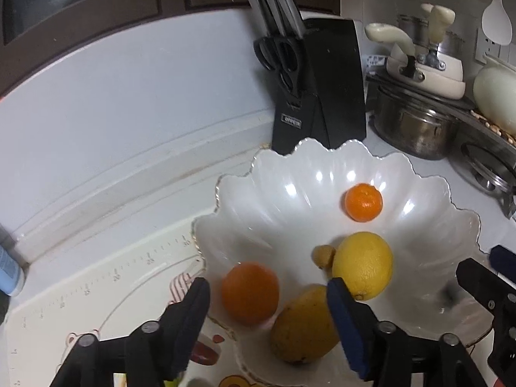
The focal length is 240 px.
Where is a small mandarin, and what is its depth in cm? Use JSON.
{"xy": [363, 202], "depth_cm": 24.5}
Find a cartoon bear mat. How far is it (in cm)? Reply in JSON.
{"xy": [80, 298], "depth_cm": 20.9}
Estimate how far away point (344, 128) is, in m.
0.347
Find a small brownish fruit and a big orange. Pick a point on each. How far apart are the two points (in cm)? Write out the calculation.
Small brownish fruit: pixel (323, 256), depth ~ 21.4 cm
Big orange: pixel (250, 292), depth ~ 14.8 cm
Offset across the image ~ 6.5 cm
Depth offset = 21.4 - 14.8 = 6.6 cm
Total distance = sqrt(offset across the image**2 + depth offset**2) = sqrt(6.5**2 + 6.6**2) = 9.3 cm
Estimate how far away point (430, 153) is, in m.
0.370
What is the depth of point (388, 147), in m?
0.413
